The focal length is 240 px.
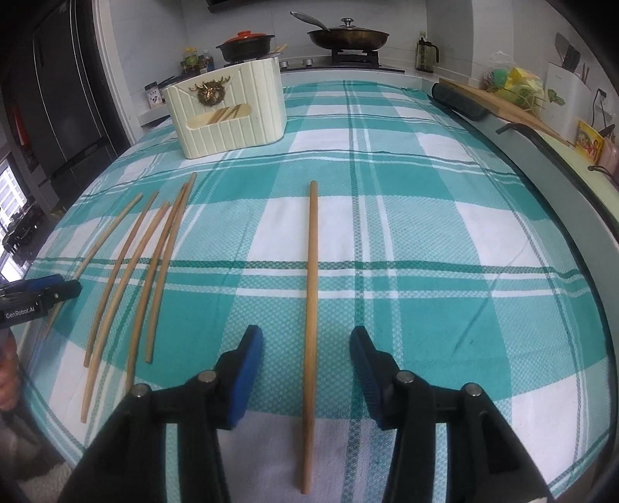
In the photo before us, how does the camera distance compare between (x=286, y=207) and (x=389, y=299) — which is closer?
(x=389, y=299)

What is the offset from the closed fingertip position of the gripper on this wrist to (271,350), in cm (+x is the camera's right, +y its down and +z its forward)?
(-2.0, 0.9, -0.4)

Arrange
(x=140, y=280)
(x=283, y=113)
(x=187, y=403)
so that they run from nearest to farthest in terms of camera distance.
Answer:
(x=187, y=403) → (x=140, y=280) → (x=283, y=113)

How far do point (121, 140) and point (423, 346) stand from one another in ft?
3.612

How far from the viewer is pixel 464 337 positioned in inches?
4.49

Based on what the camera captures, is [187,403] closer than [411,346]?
Yes

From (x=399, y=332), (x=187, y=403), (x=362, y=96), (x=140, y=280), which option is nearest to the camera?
(x=187, y=403)

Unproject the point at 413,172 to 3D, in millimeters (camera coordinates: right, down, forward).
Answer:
(116, -102, 222)

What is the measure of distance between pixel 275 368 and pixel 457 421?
9.3 cm

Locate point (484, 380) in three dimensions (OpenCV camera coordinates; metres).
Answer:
(0.102, 0.064, 0.095)

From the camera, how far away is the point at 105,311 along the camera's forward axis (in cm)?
14.9

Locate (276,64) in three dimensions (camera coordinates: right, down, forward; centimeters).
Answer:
(-4.1, -28.7, 24.2)

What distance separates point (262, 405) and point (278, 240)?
115mm

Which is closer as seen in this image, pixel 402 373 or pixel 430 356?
pixel 402 373

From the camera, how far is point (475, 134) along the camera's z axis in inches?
12.38

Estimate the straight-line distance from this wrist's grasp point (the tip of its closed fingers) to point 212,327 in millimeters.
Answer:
59

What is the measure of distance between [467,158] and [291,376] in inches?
13.13

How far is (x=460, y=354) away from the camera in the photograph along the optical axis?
0.356 feet

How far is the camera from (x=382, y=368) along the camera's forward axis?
8.2 cm

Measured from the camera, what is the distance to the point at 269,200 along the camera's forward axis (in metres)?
0.210

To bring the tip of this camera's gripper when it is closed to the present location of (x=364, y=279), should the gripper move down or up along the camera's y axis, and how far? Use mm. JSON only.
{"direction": "up", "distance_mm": 29}

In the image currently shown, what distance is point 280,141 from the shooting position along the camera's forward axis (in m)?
0.299

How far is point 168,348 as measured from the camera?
0.129 metres

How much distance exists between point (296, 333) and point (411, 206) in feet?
0.473

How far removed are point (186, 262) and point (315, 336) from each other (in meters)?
0.118

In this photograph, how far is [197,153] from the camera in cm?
29.8

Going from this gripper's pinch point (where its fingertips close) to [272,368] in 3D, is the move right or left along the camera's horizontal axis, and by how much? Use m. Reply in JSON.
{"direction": "left", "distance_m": 0.018}
